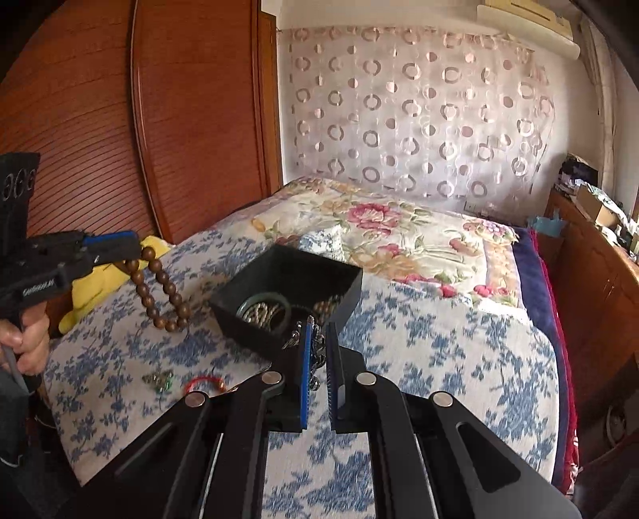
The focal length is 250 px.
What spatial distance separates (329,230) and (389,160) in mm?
1271

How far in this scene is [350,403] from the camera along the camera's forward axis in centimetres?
7.4

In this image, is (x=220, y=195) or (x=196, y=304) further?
(x=220, y=195)

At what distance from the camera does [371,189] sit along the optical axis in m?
2.09

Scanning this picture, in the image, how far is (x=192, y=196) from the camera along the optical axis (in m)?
0.97

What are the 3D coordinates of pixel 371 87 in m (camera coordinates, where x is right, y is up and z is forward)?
(0.429, 1.465, 1.553)

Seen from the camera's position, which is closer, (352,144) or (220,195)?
(220,195)

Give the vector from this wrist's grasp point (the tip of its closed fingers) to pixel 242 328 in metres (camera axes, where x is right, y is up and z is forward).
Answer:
(-0.077, -0.023, 0.105)

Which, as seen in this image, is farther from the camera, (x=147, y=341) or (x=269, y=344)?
(x=147, y=341)

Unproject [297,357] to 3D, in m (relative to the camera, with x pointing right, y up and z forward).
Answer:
(-0.008, -0.034, 0.091)

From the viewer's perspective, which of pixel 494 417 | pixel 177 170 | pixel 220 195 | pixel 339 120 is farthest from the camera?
pixel 339 120

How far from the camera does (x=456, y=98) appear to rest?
129.7 cm

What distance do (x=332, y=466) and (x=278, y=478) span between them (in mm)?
48

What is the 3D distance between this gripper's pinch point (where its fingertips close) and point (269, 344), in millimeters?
109

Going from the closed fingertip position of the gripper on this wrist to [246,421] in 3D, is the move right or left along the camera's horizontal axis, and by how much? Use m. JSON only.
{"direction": "left", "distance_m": 0.022}

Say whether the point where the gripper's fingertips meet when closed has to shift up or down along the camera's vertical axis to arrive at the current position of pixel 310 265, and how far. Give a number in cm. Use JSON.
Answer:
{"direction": "up", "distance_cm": 4.2}

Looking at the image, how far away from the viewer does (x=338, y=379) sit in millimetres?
80

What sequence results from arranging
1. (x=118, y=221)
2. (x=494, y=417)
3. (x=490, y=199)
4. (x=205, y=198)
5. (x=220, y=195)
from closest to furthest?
1. (x=494, y=417)
2. (x=118, y=221)
3. (x=205, y=198)
4. (x=220, y=195)
5. (x=490, y=199)

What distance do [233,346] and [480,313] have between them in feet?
1.05

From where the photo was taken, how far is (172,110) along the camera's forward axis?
707 mm

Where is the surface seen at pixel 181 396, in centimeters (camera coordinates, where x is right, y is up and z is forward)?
(-14.6, -13.5, 20.6)

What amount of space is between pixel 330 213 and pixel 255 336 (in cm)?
104.3

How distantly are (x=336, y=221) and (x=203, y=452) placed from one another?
111.4cm

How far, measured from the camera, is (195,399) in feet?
0.21

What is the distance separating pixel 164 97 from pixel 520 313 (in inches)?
59.44

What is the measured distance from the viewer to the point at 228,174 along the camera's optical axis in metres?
1.13

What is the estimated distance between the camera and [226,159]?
108.3 centimetres
